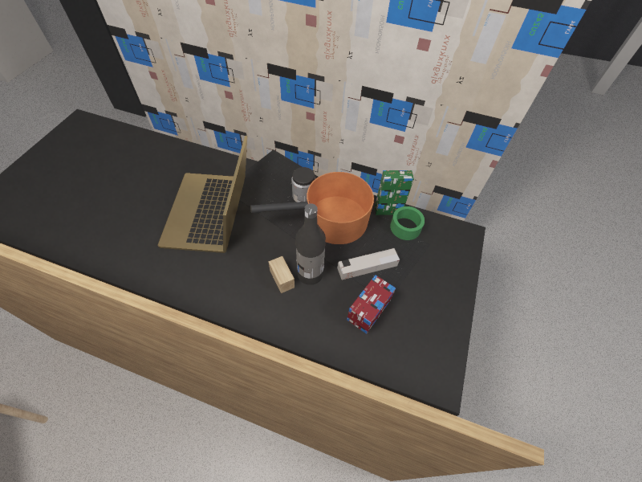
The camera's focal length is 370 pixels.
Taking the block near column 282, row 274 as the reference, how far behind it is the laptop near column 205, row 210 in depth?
16.3 centimeters
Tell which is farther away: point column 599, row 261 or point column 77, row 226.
point column 599, row 261
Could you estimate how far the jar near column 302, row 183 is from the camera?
114.7 centimeters
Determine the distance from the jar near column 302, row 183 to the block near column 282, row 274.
30.1 centimeters
